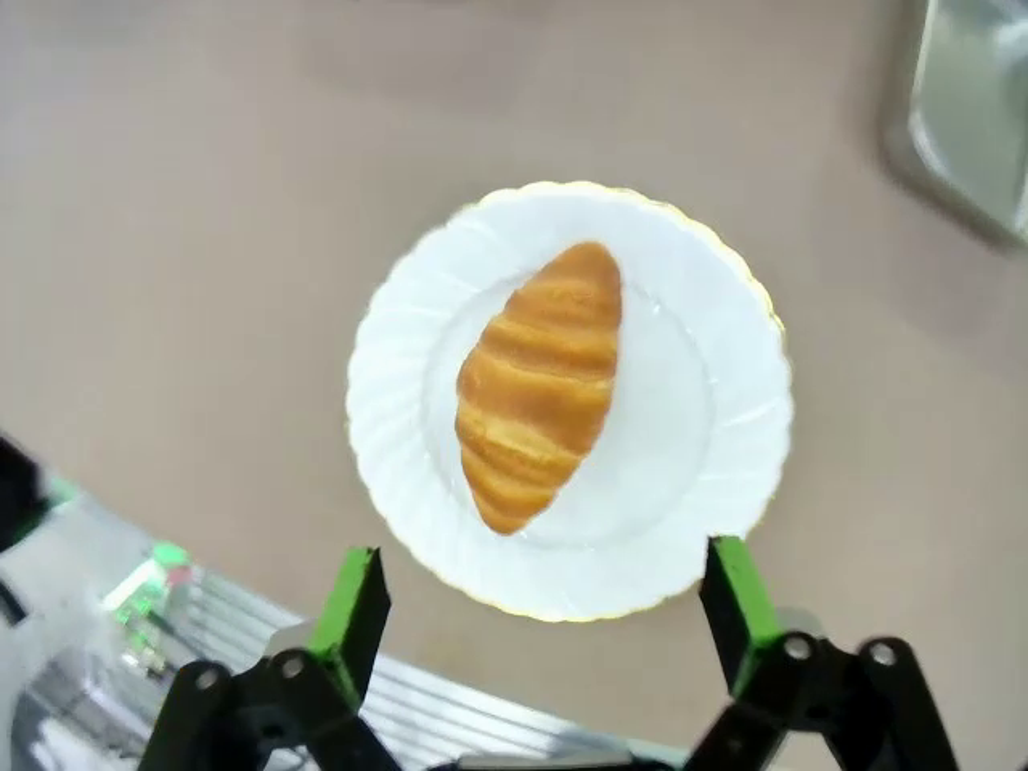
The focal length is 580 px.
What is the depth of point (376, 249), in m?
0.287
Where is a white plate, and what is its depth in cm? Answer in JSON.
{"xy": [683, 465], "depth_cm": 28.1}
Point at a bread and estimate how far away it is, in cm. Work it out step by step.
Location: (537, 373)
Edges: (472, 494), (616, 264)
Span in the image = √((616 − 472)² + (494 − 264)²) = 271 px
Actual span ≈ 12.7 cm
Distance = focal length × actual span ÷ span in the image = 580 × 12.7 ÷ 271 = 27.2 cm
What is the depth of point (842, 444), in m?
0.277
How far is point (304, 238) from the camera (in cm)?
29.0
